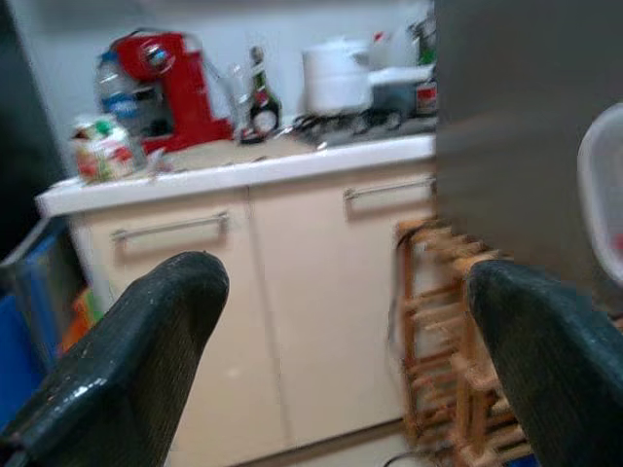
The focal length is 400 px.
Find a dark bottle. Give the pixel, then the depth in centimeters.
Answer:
(257, 98), 103.0 centimeters

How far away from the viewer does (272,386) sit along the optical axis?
0.86m

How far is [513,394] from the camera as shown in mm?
84

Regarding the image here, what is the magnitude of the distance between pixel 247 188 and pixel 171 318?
0.65 m

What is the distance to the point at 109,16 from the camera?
950 mm

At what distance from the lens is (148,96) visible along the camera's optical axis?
93.4cm

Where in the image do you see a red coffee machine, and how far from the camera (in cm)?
(160,82), 89.0 cm

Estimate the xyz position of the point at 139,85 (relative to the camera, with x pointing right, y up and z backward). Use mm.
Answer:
(-404, 340, -906)

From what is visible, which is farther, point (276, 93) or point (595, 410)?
point (276, 93)

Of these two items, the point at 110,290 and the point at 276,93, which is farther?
the point at 276,93

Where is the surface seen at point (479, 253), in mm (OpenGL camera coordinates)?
(266, -33, -647)

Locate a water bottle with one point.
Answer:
(114, 91)

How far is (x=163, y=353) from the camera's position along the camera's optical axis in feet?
0.22

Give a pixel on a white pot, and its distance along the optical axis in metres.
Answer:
(335,72), 0.946 metres

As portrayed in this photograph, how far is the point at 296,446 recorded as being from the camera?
929mm

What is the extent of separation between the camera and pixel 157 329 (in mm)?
66

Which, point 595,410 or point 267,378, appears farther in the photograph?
point 267,378

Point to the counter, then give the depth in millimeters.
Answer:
(243, 169), 691 millimeters

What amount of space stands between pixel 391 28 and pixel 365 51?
26.6 cm

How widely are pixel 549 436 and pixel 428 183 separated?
74.2cm

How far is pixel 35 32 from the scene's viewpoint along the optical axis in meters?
0.92

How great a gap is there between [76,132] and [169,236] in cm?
22.6
